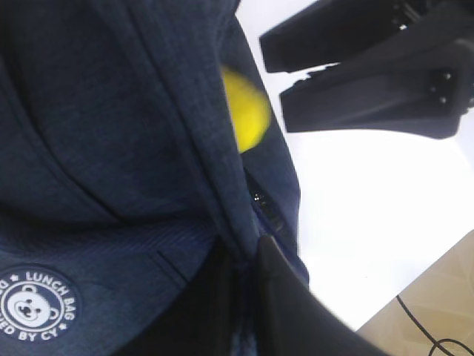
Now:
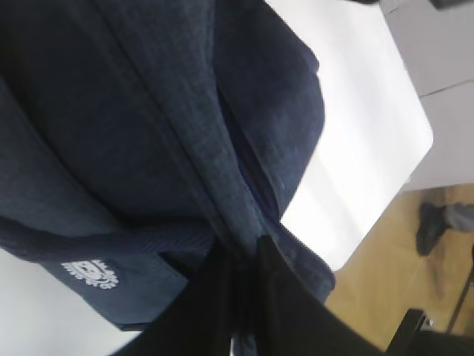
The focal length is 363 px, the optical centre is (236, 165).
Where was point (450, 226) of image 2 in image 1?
out of view
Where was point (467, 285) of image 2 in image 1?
out of view
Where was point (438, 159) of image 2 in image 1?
out of view
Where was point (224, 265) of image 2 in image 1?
on the gripper
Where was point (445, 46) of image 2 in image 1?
out of view
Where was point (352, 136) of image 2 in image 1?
out of view
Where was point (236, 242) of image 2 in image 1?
on the gripper
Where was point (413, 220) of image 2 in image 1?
out of view
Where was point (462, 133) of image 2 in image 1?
out of view
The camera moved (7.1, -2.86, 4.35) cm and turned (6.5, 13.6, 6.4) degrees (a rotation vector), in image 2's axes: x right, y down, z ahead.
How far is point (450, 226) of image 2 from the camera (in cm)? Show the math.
Same point in image 1: out of view, so can't triangulate
Depth by eye ≈ 202.2 cm
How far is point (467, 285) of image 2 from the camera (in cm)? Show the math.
Same point in image 1: out of view, so can't triangulate
Depth by eye ≈ 214.6 cm
